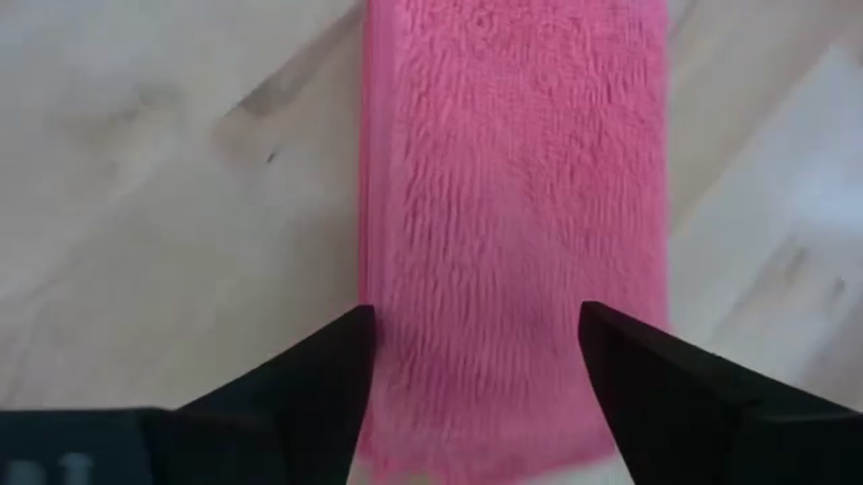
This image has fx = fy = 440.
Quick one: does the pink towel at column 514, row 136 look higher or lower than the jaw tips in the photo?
Higher.

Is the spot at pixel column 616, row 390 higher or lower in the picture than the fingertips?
Lower.

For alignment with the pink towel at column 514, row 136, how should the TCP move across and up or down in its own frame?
14 mm right, 42 mm up.

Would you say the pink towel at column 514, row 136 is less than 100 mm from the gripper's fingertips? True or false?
True.

